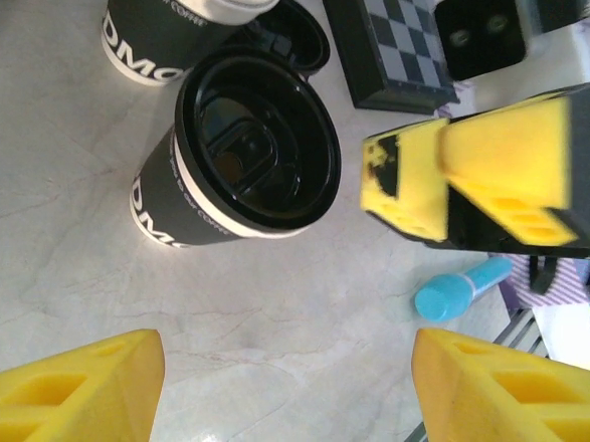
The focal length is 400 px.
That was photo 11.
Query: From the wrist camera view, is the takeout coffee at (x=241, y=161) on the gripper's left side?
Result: Yes.
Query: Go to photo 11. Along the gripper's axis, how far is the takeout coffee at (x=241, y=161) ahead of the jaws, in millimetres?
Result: 108 millimetres.
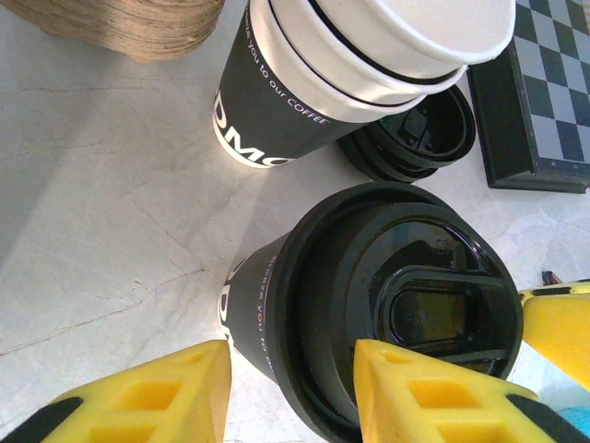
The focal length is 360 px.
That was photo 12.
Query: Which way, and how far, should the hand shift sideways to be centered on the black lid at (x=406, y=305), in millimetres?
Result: 35 millimetres right.
